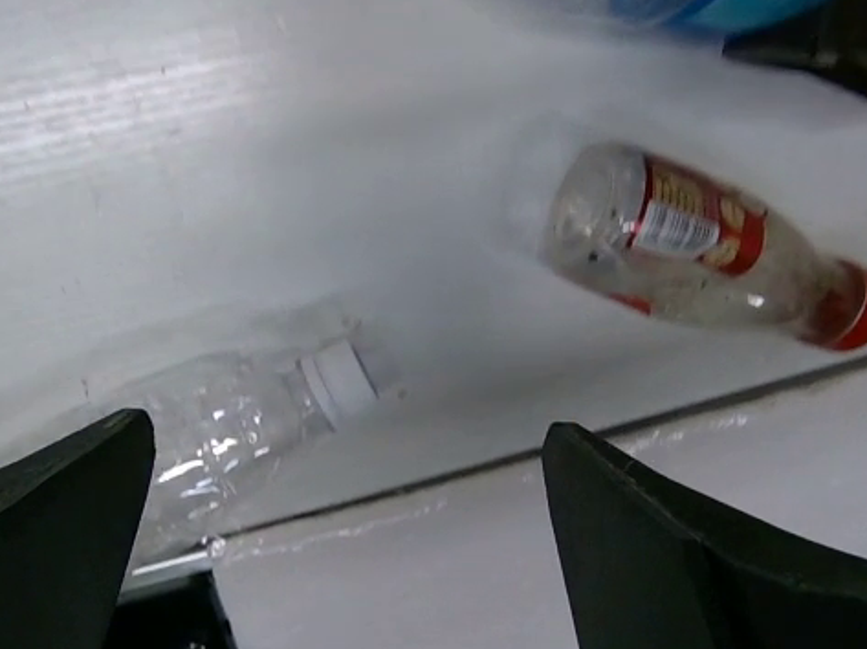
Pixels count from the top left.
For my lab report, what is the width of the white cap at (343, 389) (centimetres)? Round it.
2 centimetres wide.
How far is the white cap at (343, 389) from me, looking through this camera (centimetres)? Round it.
Depth: 28 centimetres.
